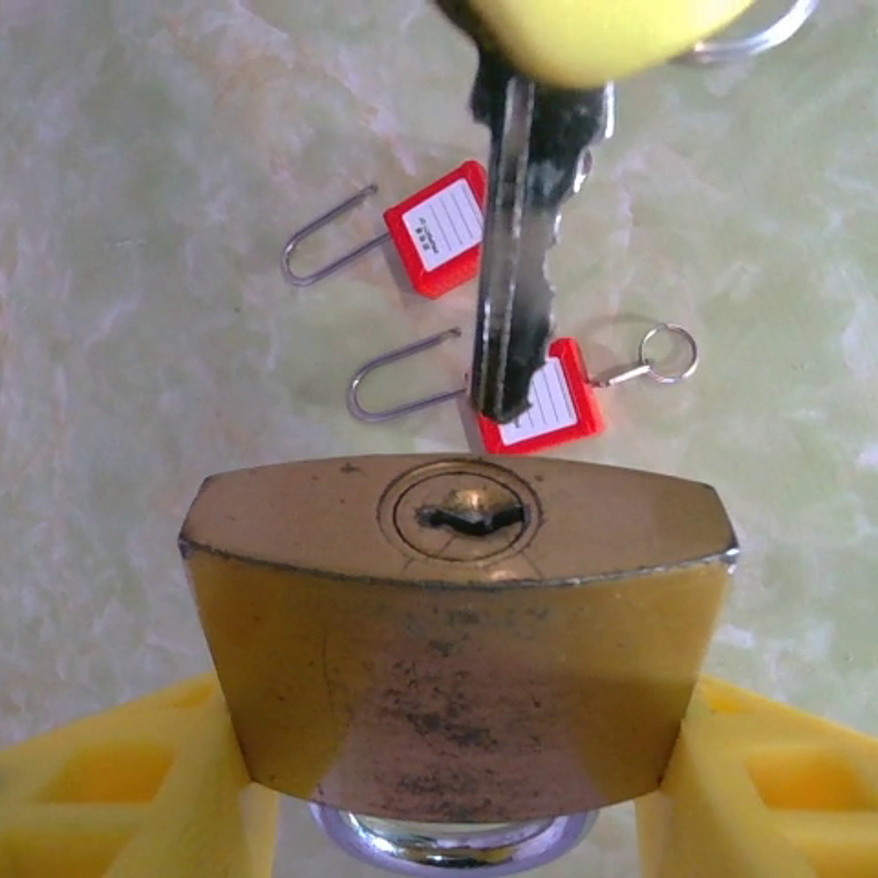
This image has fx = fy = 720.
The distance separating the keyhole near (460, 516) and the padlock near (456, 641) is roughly 1.0 cm.
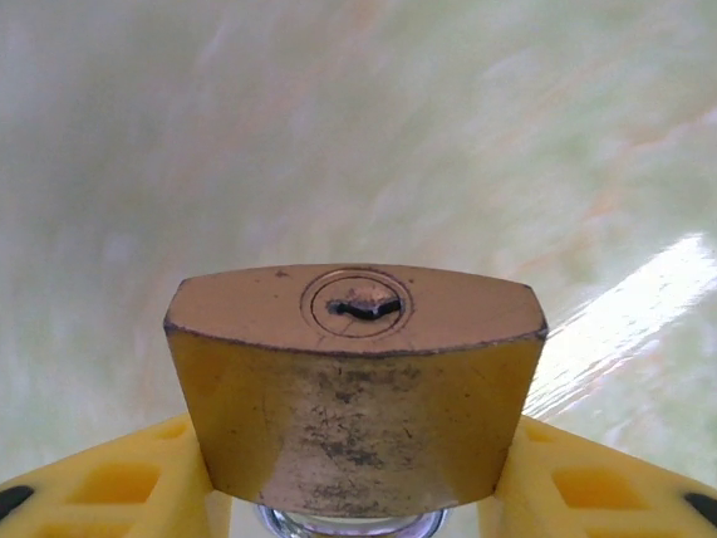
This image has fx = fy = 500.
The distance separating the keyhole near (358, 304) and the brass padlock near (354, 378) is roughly 0.9 cm.
